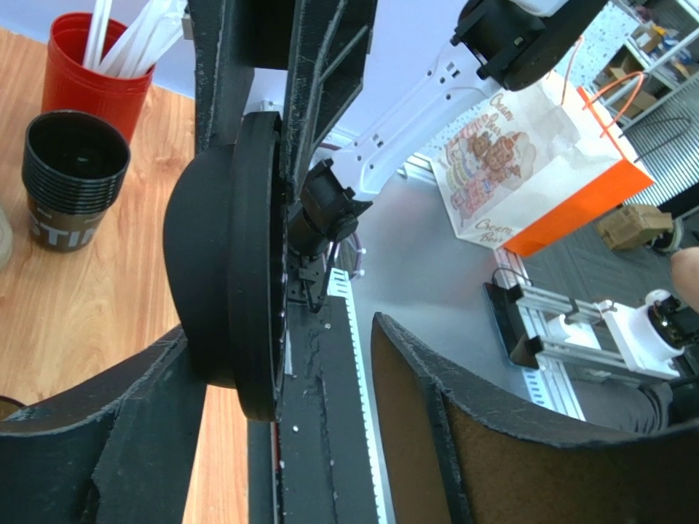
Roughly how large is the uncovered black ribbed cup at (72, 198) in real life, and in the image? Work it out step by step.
Real size ≈ 14.4 cm
Edge pixels: (67, 251), (81, 112)
Size in pixels = √((81 - 67)² + (251 - 112)²) = 140 px
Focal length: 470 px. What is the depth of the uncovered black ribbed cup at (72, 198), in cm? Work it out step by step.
Depth = focal length · real size / size in pixels = 470 · 14.4 / 140 = 48.3 cm
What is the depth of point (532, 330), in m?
0.860
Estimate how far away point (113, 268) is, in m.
0.537
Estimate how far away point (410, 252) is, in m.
0.820
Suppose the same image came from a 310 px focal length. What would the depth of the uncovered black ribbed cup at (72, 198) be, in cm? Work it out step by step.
Depth = focal length · real size / size in pixels = 310 · 14.4 / 140 = 31.9 cm
